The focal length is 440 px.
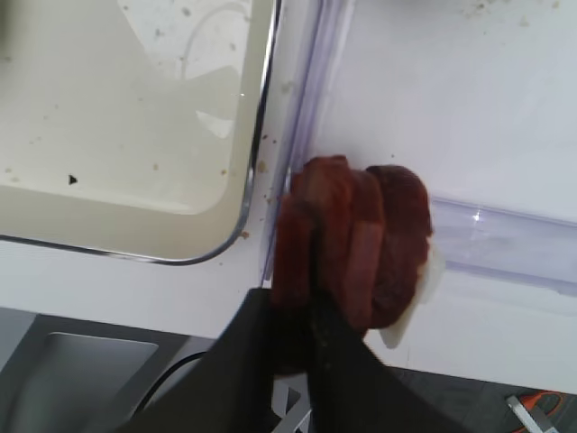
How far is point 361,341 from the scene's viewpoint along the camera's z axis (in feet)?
0.30

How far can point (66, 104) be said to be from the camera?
174 millimetres

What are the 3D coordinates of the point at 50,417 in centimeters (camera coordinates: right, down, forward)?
(-22.4, 20.0, 41.4)

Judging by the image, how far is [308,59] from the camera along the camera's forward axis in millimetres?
169

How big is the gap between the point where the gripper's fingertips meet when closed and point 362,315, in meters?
0.02

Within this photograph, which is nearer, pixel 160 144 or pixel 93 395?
pixel 160 144

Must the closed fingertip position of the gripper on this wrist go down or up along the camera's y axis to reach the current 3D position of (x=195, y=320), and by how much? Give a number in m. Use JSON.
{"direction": "down", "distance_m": 0.027}

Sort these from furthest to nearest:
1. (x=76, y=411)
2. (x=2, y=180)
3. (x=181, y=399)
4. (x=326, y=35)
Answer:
1. (x=76, y=411)
2. (x=2, y=180)
3. (x=326, y=35)
4. (x=181, y=399)

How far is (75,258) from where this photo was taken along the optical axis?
208 mm

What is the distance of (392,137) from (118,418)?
0.32m

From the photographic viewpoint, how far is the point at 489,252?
0.679 feet

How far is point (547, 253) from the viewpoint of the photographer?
0.21 meters

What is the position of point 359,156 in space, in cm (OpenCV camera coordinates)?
(2.9, -2.0, 18.5)

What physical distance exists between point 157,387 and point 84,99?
29.0cm

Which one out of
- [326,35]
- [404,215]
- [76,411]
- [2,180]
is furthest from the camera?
[76,411]

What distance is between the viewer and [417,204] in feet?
0.46

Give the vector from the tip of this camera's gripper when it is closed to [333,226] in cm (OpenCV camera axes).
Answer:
(1.2, -2.6, 0.5)

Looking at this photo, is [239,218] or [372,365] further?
[239,218]

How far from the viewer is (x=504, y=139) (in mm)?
183

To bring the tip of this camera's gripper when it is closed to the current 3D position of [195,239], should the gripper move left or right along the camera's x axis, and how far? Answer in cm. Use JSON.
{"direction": "left", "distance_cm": 4.0}

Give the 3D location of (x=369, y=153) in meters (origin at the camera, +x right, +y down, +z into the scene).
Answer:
(0.033, -0.021, 0.185)

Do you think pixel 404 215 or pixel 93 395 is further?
pixel 93 395

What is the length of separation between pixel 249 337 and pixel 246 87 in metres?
0.11

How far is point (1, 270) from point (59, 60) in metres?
0.11

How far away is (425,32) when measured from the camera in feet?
0.54

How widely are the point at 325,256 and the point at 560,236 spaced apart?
0.14m

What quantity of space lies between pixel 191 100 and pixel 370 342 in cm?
15.1
